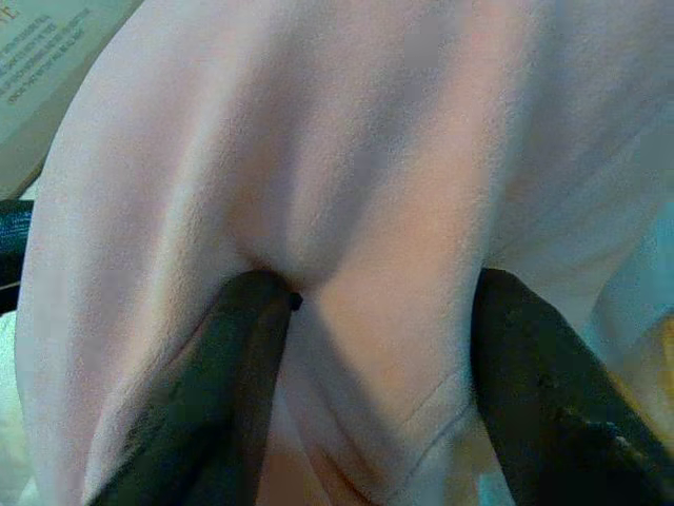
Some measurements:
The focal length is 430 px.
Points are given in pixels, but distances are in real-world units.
A straight line from pixel x=585, y=115 to pixel x=299, y=150 would be 5.5 centimeters long.
A straight line from pixel x=575, y=40 to pixel x=622, y=40 would be 1.0 centimeters long.
Pixel x=473, y=39 and pixel x=521, y=368 sit about 5.8 centimeters from each other.
Pixel x=341, y=248 appears at a camera distance of 8.9 centimeters.
From the viewpoint of this photo, pixel x=585, y=115 is 8.1 centimeters away.
